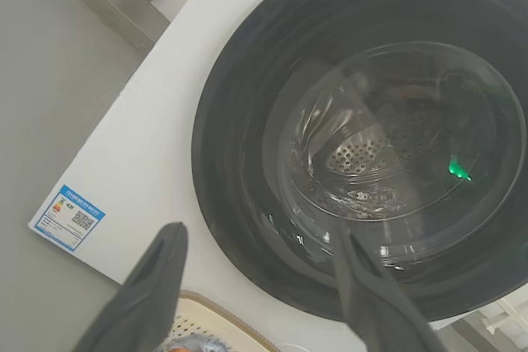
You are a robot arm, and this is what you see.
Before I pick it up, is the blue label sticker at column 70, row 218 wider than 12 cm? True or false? false
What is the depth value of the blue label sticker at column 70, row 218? 52.9 cm
